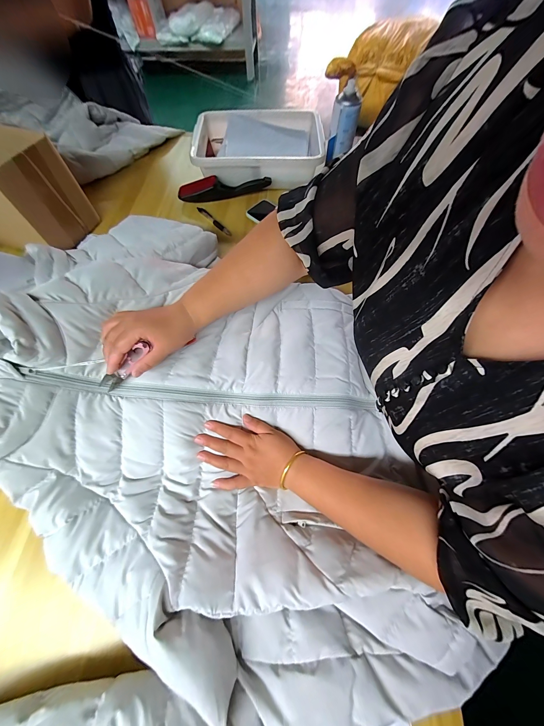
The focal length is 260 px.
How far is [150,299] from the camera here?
15.40 inches

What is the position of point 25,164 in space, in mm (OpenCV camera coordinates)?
(-460, -368, 477)

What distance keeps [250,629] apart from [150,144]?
1.13 meters

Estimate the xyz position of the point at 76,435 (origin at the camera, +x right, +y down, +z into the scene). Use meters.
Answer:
(-0.265, 0.098, 0.348)

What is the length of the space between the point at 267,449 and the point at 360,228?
295 millimetres

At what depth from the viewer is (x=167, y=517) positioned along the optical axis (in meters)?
0.34

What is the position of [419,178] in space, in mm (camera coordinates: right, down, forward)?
(116, -145, 201)

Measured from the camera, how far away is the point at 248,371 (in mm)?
398

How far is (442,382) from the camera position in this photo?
0.707 feet

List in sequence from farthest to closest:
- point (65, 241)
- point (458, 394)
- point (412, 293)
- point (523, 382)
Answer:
point (65, 241), point (412, 293), point (458, 394), point (523, 382)

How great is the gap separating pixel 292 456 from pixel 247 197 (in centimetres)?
69.0

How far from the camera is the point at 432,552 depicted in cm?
24.2

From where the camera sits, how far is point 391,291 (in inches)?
10.08

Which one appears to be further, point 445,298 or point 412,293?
point 412,293

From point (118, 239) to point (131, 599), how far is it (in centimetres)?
60.4

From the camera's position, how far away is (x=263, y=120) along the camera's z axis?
2.358 feet

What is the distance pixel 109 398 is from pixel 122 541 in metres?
0.18

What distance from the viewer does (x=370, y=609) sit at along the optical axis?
29.1cm

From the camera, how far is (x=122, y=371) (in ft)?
1.20

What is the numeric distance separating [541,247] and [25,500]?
22.05 inches

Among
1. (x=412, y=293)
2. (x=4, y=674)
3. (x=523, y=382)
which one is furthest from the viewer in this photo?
(x=4, y=674)

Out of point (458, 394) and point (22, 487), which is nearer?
point (458, 394)

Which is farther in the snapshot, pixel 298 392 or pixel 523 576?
pixel 298 392
